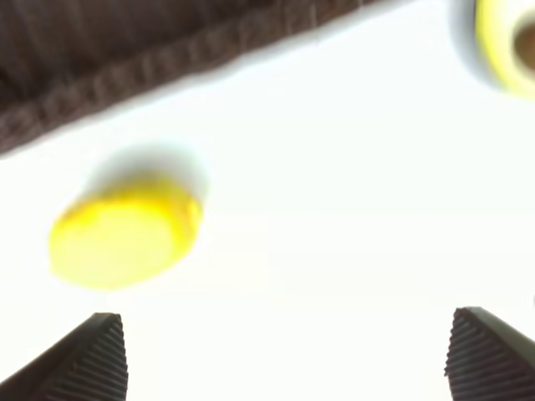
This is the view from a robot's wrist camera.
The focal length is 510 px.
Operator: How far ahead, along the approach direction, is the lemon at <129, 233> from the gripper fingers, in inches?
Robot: approximately 5.1 in
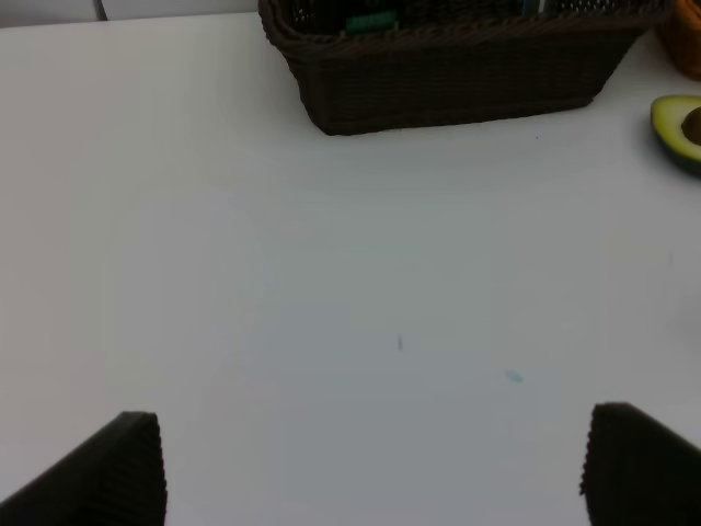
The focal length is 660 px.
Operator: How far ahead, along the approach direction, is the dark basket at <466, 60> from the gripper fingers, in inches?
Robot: approximately 15.7 in
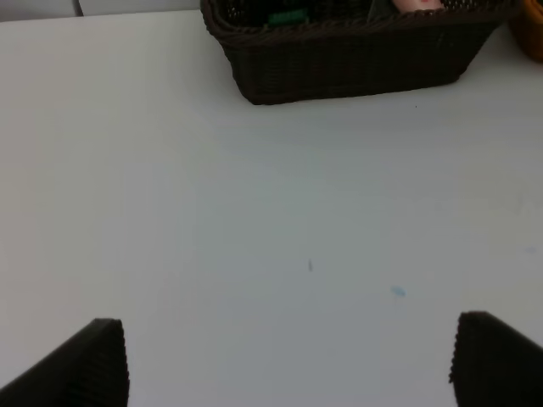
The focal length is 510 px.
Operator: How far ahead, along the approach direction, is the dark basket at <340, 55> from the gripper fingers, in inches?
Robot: approximately 15.8 in
